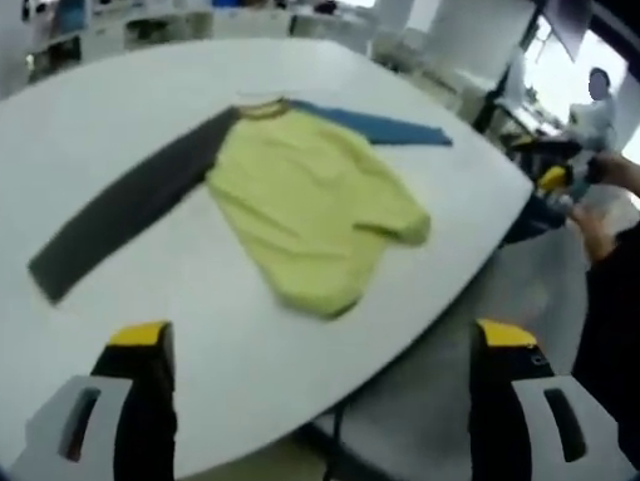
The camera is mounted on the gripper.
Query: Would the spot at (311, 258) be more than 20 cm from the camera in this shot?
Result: yes
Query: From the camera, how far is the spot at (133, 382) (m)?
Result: about 0.062 m
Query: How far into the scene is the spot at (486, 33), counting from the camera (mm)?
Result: about 2838 mm
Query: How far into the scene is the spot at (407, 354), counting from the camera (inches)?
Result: about 11.1 in
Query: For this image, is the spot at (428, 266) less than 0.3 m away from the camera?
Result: no
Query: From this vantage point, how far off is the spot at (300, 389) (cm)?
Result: about 22.9 cm
